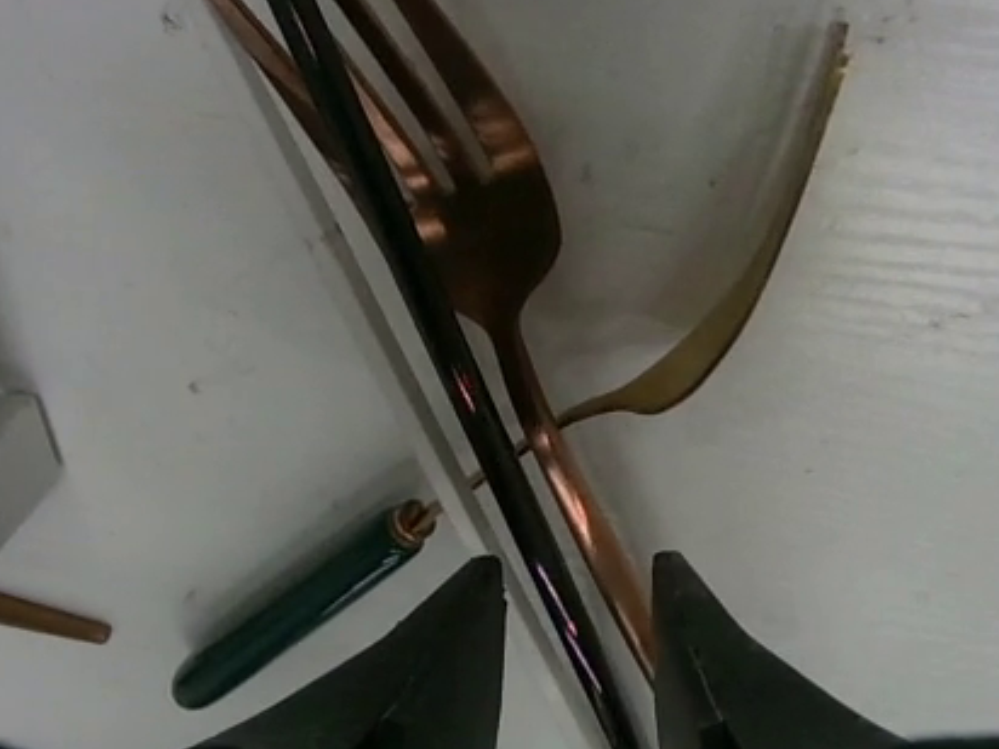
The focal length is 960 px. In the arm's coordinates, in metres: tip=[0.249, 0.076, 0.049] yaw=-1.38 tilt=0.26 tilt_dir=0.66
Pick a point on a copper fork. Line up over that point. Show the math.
Copper fork: pixel (478, 192)
Spot straight below the gripper: (596, 480)
Offset right in the picture ≈ -0.015 m
Offset up in the picture ≈ 0.053 m
Picture right, in the arm's axes = (cos(yaw), sin(yaw)) = (cos(-1.38), sin(-1.38)) = (0.190, -0.982)
Picture up, in the arm's axes = (-sin(yaw), cos(yaw)) = (0.982, 0.190)
Move = offset right × picture right + offset up × picture up = -0.015 × (0.190, -0.982) + 0.053 × (0.982, 0.190) = (0.049, 0.025) m
New position = tip + move = (0.249, 0.076) + (0.049, 0.025) = (0.298, 0.101) m
Distance to move = √(0.049² + 0.025²) = 0.055 m
Lined up to begin with (within 0.02 m)? 0.055 ≥ 0.02, so no
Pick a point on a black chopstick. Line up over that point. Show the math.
Black chopstick: pixel (333, 76)
Spot straight below the gripper: (596, 480)
Offset right in the picture ≈ -0.031 m
Offset up in the picture ≈ 0.070 m
Picture right, in the arm's axes = (cos(yaw), sin(yaw)) = (cos(-1.38), sin(-1.38)) = (0.190, -0.982)
Picture up, in the arm's axes = (-sin(yaw), cos(yaw)) = (0.982, 0.190)
Move = offset right × picture right + offset up × picture up = -0.031 × (0.190, -0.982) + 0.070 × (0.982, 0.190) = (0.063, 0.044) m
New position = tip + move = (0.249, 0.076) + (0.063, 0.044) = (0.312, 0.120) m
Distance to move = √(0.063² + 0.044²) = 0.077 m
Lined up to begin with (within 0.02 m)? 0.077 ≥ 0.02, so no
